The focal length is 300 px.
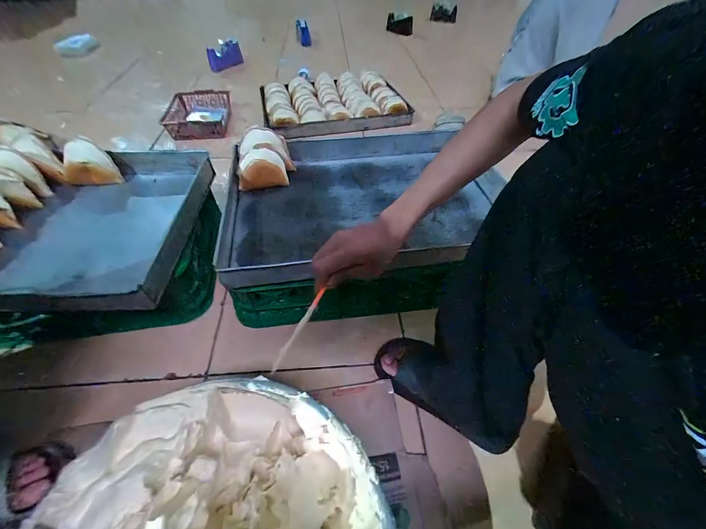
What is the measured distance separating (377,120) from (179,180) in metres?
0.829

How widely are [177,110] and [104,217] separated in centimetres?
83.0

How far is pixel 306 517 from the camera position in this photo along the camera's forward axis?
0.347 metres

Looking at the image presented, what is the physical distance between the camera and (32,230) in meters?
0.633

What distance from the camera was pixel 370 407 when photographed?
542 millimetres

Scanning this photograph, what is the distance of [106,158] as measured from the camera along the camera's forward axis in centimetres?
70.4

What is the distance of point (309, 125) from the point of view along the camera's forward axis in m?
1.185

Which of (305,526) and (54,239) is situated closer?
(305,526)

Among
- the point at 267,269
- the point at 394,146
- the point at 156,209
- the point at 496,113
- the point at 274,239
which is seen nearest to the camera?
the point at 496,113

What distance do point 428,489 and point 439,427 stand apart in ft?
0.466

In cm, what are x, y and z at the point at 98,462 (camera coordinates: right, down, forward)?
(-26.9, 20.9, 31.2)

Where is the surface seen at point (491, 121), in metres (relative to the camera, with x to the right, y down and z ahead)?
(0.175, -0.180, 0.374)

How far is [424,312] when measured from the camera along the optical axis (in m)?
0.681

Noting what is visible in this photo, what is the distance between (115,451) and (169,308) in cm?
36.1

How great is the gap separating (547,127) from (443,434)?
57.4 cm

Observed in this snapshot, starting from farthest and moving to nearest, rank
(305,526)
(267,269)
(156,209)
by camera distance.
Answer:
(156,209), (267,269), (305,526)

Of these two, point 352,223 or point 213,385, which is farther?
point 352,223

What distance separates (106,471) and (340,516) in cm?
25.9

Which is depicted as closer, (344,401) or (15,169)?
(344,401)

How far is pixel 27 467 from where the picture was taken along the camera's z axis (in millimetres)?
454

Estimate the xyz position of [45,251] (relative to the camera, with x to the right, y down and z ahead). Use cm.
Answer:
(-63.4, -2.6, 61.1)

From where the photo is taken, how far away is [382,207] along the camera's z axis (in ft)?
2.327

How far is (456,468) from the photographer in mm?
573
